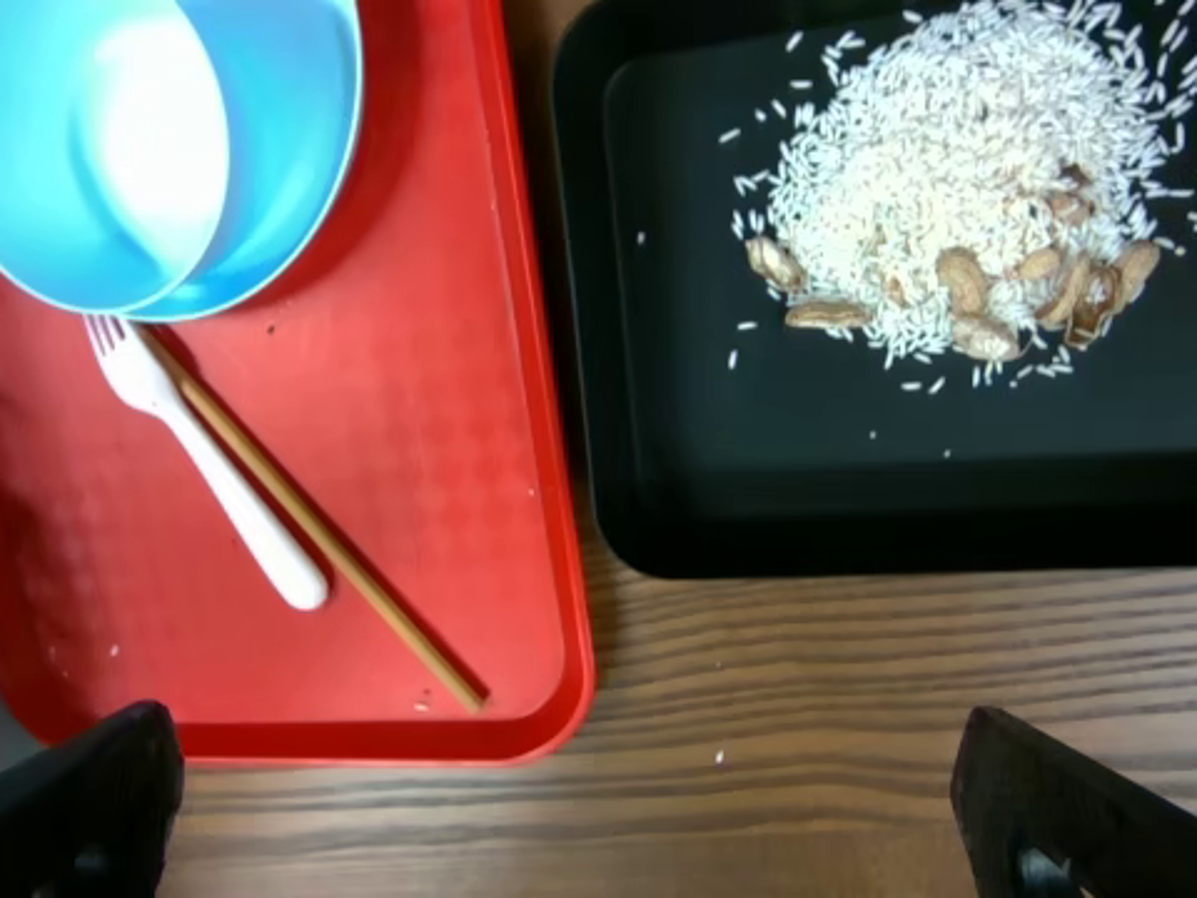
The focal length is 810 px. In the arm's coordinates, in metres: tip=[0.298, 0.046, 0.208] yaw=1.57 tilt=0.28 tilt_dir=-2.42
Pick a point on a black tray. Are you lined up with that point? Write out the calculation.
Black tray: at (1180, 457)
Going straight down, the gripper lands at: (676, 418)
Gap right in the image ≈ 0.168 m
Gap up in the image ≈ -0.006 m
Image right, in the arm's axes = (cos(yaw), sin(yaw)) = (cos(1.57), sin(1.57)) = (0.001, 1.000)
Image up, in the arm's axes = (-sin(yaw), cos(yaw)) = (-1.000, 0.001)
Move = gap right * image right + gap up * image up = 0.168 * (0.001, 1.000) + (-0.006) * (-1.000, 0.001) = (0.006, 0.168) m
Target = tip + move = (0.298, 0.046) + (0.006, 0.168) = (0.304, 0.214) m
Distance to move = sqrt(0.006^2 + 0.168^2) = 0.168 m
Lined up (within 0.02 m)? 0.168 >= 0.02, so no
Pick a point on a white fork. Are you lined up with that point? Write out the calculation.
White fork: at (138, 377)
Going straight down, the gripper lands at: (676, 418)
Gap right in the image ≈ -0.220 m
Gap up in the image ≈ 0.010 m
Image right, in the arm's axes = (cos(yaw), sin(yaw)) = (cos(1.57), sin(1.57)) = (0.001, 1.000)
Image up, in the arm's axes = (-sin(yaw), cos(yaw)) = (-1.000, 0.001)
Move = gap right * image right + gap up * image up = -0.220 * (0.001, 1.000) + 0.010 * (-1.000, 0.001) = (-0.010, -0.220) m
Target = tip + move = (0.298, 0.046) + (-0.010, -0.220) = (0.288, -0.174) m
Distance to move = sqrt((-0.010)^2 + (-0.220)^2) = 0.220 m
Lined up (within 0.02 m)? 0.220 >= 0.02, so no
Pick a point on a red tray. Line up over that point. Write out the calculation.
Red tray: at (377, 365)
Going straight down, the gripper lands at: (676, 418)
Gap right in the image ≈ -0.119 m
Gap up in the image ≈ 0.016 m
Image right, in the arm's axes = (cos(yaw), sin(yaw)) = (cos(1.57), sin(1.57)) = (0.001, 1.000)
Image up, in the arm's axes = (-sin(yaw), cos(yaw)) = (-1.000, 0.001)
Move = gap right * image right + gap up * image up = -0.119 * (0.001, 1.000) + 0.016 * (-1.000, 0.001) = (-0.016, -0.119) m
Target = tip + move = (0.298, 0.046) + (-0.016, -0.119) = (0.282, -0.073) m
Distance to move = sqrt((-0.016)^2 + (-0.119)^2) = 0.120 m
Lined up to begin with (within 0.02 m)? 0.120 >= 0.02, so no
